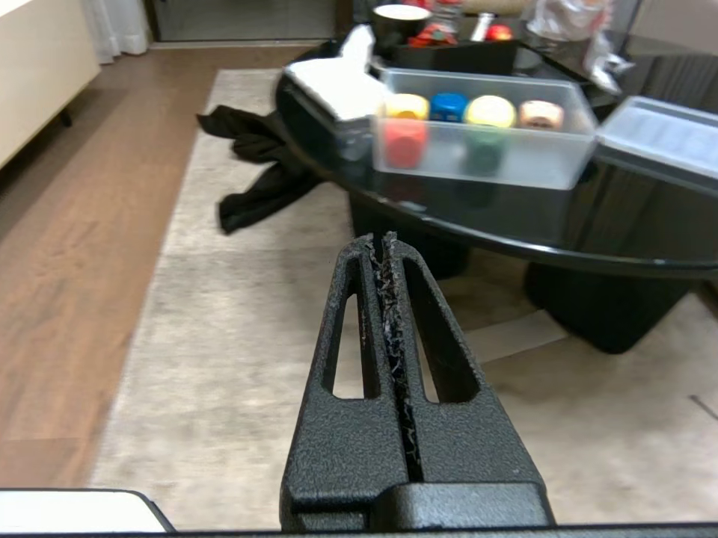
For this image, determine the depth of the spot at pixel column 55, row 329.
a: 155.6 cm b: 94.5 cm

b: 94.5 cm

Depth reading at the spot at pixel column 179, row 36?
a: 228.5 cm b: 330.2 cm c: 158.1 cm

a: 228.5 cm

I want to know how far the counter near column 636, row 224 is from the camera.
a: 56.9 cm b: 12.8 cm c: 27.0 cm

a: 56.9 cm

